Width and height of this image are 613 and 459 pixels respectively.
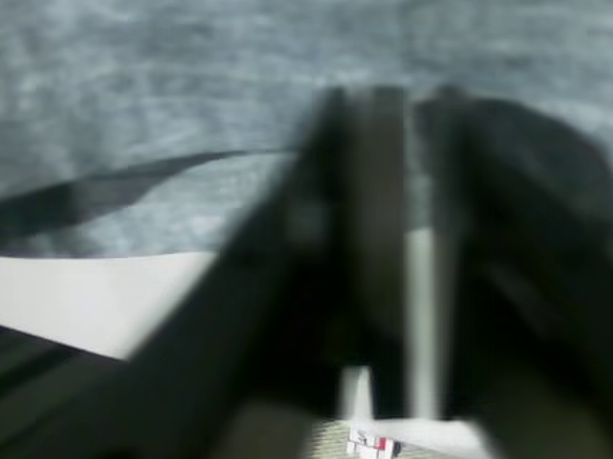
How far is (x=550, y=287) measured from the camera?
78 millimetres

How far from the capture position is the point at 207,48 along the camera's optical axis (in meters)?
0.134

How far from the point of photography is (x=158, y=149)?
15.2cm

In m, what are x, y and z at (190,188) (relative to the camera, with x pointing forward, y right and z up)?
(0.158, -0.022, 0.008)

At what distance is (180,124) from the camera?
148 mm

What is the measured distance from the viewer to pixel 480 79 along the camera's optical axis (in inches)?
4.29

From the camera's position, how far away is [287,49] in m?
0.123

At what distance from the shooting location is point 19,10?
0.141 m

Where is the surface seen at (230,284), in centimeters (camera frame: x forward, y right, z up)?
(8.2, -0.7, -0.5)

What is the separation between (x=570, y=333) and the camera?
0.071 meters

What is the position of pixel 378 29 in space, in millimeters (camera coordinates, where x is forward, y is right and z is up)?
(110, 10, 29)

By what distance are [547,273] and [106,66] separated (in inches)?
3.74

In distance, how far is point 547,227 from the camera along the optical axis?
0.087 meters
